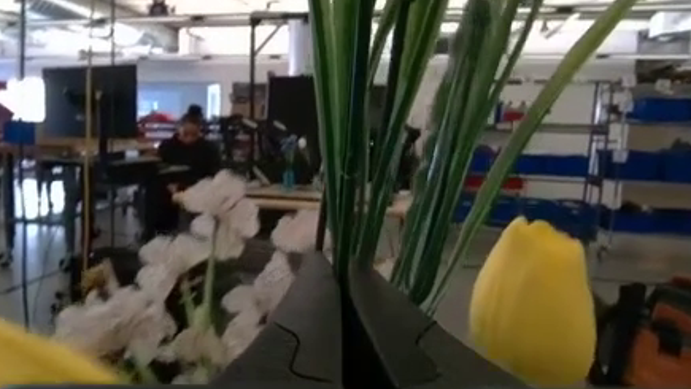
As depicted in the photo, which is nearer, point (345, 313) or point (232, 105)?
point (345, 313)

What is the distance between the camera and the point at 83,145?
287.0cm

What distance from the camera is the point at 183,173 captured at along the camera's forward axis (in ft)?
10.820

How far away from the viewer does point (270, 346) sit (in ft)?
0.217

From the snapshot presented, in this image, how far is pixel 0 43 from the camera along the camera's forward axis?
15.784 ft

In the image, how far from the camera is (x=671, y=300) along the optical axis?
95.81 inches

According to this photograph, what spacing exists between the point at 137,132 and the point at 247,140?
0.663 meters

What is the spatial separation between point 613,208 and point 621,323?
116.41 inches

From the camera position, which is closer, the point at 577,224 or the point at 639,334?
the point at 639,334

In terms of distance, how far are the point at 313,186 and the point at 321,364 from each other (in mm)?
2914

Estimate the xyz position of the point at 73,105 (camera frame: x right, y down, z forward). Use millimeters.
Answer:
(-1590, -521, 2849)

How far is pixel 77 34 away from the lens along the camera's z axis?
16.620ft

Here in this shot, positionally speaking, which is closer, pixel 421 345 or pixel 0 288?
pixel 421 345

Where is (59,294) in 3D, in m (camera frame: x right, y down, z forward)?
(-1.932, 0.678, 3.285)

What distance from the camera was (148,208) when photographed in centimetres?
309.3

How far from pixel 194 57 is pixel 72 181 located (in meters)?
2.477

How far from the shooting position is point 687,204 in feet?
16.396

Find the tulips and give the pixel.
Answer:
(544, 297)
